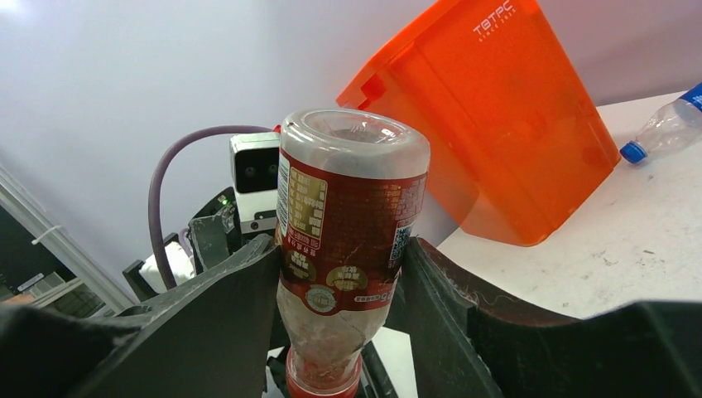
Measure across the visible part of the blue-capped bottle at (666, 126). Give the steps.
True size ≈ 6.4 cm
Opposite edges: (656, 111), (680, 149)
Size in pixels = sqrt((680 - 656)^2 + (149 - 111)^2) = 45 px
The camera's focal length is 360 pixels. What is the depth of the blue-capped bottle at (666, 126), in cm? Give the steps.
Distance from the camera = focal length * true size / size in pixels = 360 * 6.4 / 45 = 51.2 cm
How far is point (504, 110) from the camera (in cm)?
51.3
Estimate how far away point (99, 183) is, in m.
0.69
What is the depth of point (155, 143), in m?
0.70
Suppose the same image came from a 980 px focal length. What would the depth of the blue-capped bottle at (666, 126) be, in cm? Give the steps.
Distance from the camera = focal length * true size / size in pixels = 980 * 6.4 / 45 = 139.4 cm
